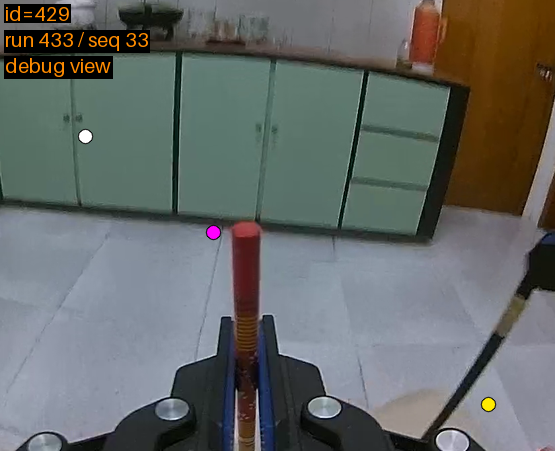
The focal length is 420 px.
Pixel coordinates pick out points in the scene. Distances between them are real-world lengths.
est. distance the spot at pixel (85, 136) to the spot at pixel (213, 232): 70 centimeters
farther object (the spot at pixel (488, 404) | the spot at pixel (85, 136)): the spot at pixel (85, 136)
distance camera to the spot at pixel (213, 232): 179 centimeters
